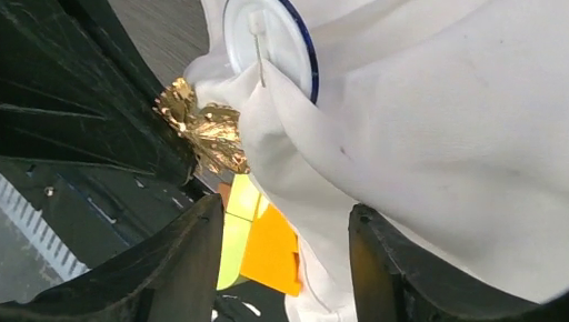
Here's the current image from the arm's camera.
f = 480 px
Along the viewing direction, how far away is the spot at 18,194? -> roughly 42 cm
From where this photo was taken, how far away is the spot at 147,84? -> roughly 17 cm
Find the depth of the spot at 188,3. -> roughly 35 cm
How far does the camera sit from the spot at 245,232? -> roughly 28 cm
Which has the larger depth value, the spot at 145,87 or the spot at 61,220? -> the spot at 61,220
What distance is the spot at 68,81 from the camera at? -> roughly 16 cm
